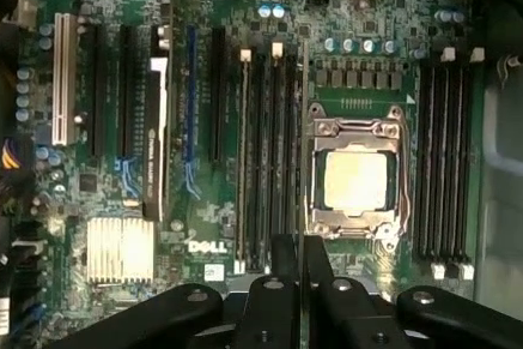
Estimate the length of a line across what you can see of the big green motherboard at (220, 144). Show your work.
Physical size ≈ 30.2 cm
Edges: (36, 152), (477, 135)
Size in the image = √((477 − 36)² + (152 − 135)²) = 441 px
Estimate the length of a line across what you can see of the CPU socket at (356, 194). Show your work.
Physical size ≈ 8.1 cm
Edges: (355, 237), (358, 119)
Size in the image = √((358 − 355)² + (237 − 119)²) = 118 px
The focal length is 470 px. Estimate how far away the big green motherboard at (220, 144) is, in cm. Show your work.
Depth = focal length × physical size ÷ size in the image = 470 × 30.2 ÷ 441 = 32.2 cm
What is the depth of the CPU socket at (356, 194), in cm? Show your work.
Depth = focal length × physical size ÷ size in the image = 470 × 8.1 ÷ 118 = 32.3 cm
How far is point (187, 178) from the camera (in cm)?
30.9
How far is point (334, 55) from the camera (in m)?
0.325
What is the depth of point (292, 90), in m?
0.323
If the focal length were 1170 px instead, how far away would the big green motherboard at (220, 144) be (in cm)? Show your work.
Depth = focal length × physical size ÷ size in the image = 1170 × 30.2 ÷ 441 = 80.1 cm
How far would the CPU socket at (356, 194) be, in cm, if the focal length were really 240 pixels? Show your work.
Depth = focal length × physical size ÷ size in the image = 240 × 8.1 ÷ 118 = 16.5 cm
